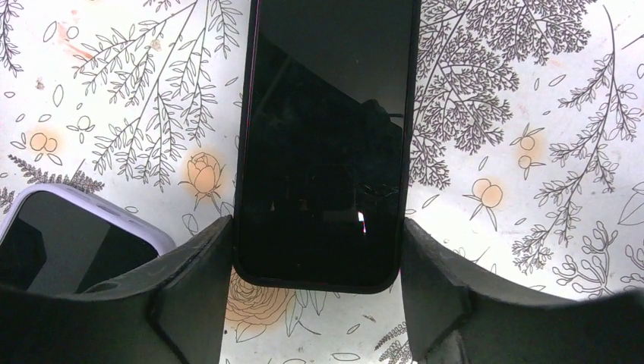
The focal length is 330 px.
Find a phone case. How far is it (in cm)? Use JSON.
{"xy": [90, 202], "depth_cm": 14.5}
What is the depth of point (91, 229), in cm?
14.4
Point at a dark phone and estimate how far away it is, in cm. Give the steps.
Position in the image: (329, 81)
Edges: (240, 135), (408, 148)
Apparent size = √((408 - 240)² + (148 - 135)²) = 169 px
True size ≈ 7.2 cm
Distance from the camera = focal length · true size / apparent size = 330 · 7.2 / 169 = 14.1 cm
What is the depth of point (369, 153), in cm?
13.9
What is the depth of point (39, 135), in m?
0.158
